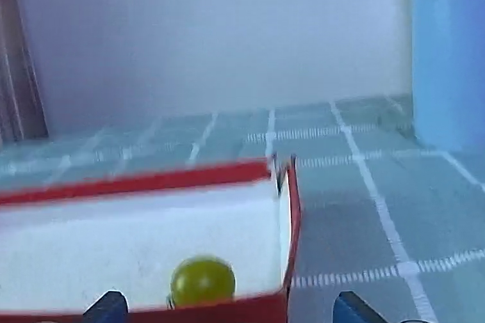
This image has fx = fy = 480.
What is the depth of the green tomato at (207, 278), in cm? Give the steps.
True span ≈ 3.3 cm
Edge pixels: (170, 283), (233, 276)
Apparent span = sqrt((233 - 170)^2 + (283 - 276)^2) = 63 px
Distance from the camera = focal length * true span / apparent span = 480 * 3.3 / 63 = 25.1 cm
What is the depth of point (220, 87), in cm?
124.2
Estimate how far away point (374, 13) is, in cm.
103.2
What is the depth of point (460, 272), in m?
0.255
